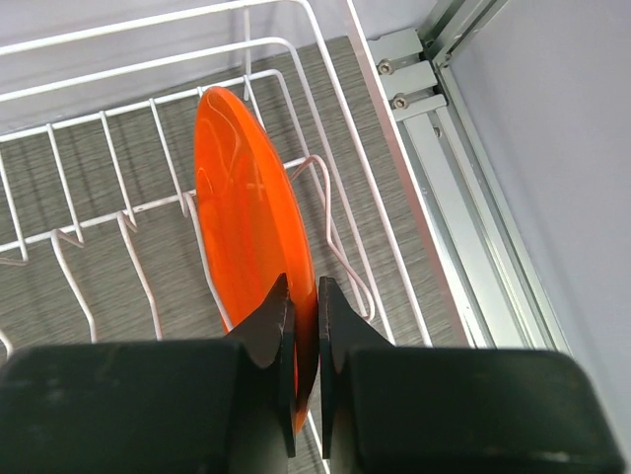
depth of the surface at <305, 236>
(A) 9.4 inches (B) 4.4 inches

(B) 4.4 inches

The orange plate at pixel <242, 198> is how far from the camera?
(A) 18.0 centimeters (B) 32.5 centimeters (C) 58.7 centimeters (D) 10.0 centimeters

(A) 18.0 centimeters

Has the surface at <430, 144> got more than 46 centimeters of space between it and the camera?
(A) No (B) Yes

(A) No

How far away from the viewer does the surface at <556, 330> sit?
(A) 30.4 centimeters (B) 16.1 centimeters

(A) 30.4 centimeters

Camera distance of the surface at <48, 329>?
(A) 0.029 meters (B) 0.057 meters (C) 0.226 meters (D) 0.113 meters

(C) 0.226 meters

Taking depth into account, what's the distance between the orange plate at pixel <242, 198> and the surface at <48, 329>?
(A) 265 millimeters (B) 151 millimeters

(B) 151 millimeters

